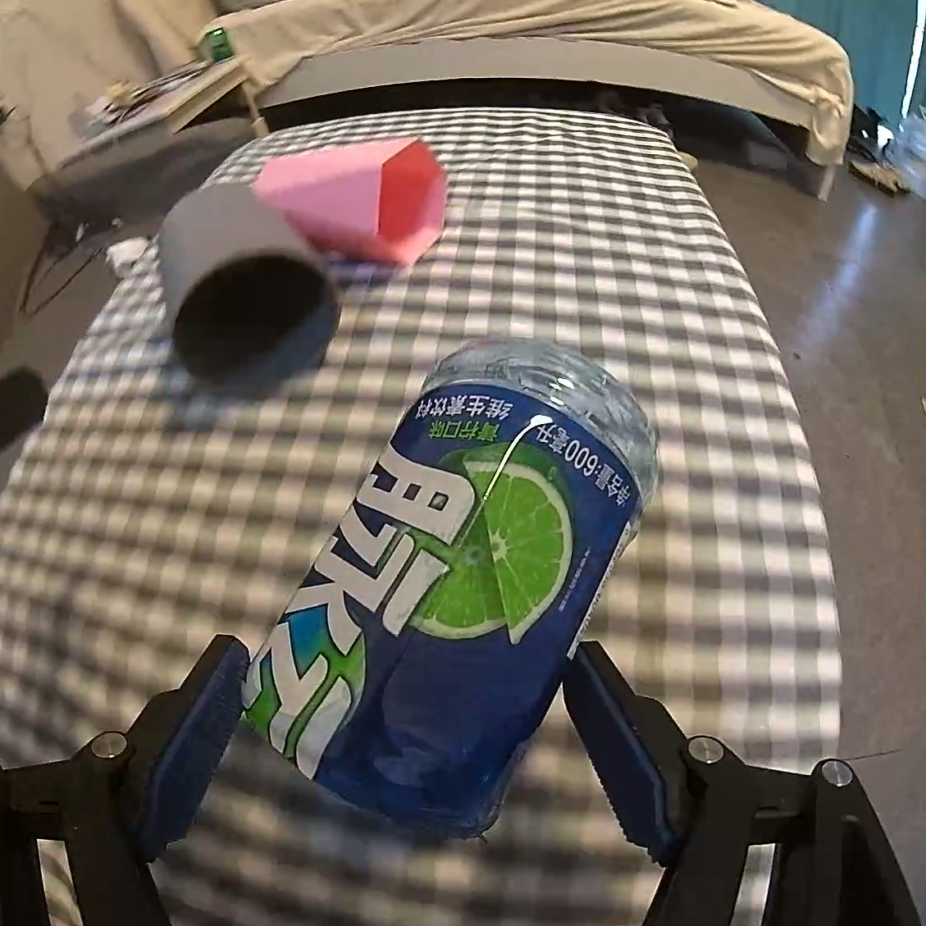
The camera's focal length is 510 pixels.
The 3D distance between the pink container at (360, 198) and the grey cup at (245, 288) comes to 0.07 metres.
Side to side, the width of the blue-labelled plastic bottle at (458, 583) is about 0.06 metres.
Of the blue-labelled plastic bottle at (458, 583) and the pink container at (360, 198), the one farther from the camera is the pink container.
Seen from the camera, the grey cup at (245, 288) lies at a depth of 0.22 metres.
